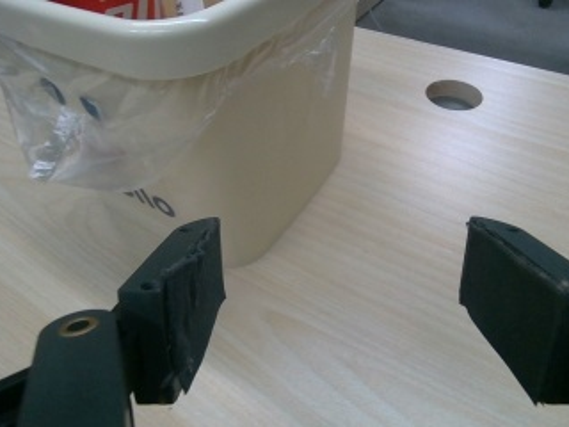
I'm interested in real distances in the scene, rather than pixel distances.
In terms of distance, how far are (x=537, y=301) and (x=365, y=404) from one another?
137mm

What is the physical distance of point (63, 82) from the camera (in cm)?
15.9

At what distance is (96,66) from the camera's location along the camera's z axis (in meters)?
0.14

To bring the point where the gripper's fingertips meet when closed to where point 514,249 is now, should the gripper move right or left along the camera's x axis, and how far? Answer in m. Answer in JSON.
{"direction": "right", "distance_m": 0.032}

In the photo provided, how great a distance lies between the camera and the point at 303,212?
0.26 metres

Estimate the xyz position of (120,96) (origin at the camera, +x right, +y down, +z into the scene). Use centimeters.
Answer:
(-6.0, -4.2, 14.4)

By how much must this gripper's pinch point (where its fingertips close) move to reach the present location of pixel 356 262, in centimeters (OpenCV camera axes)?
(2.9, 2.3, 12.2)

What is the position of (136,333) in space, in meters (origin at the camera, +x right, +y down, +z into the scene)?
(-0.025, 0.021, 0.068)

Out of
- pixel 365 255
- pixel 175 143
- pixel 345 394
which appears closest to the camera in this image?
pixel 175 143

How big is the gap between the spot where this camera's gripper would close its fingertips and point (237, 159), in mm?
79

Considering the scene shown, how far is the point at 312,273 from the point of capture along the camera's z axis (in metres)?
0.23

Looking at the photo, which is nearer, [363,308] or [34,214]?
[363,308]

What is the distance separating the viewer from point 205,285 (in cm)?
8.6

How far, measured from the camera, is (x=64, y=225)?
0.27 meters

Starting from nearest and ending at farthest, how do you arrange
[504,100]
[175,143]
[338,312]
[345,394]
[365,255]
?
[175,143] < [345,394] < [338,312] < [365,255] < [504,100]

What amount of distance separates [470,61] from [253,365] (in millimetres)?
354

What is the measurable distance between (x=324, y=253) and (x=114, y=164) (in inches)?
5.07

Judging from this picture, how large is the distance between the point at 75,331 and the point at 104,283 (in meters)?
0.19

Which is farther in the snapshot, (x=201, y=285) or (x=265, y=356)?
(x=265, y=356)

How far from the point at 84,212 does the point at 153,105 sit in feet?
0.56

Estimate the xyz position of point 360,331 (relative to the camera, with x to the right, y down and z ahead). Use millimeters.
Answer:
(41, 64, 206)

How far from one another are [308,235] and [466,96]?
0.747ft

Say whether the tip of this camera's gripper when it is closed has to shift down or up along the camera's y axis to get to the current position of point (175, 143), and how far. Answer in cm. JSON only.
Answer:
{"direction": "up", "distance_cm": 3.4}

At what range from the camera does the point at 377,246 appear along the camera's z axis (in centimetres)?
24.0

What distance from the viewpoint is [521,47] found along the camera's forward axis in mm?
1632

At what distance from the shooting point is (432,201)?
0.26 meters
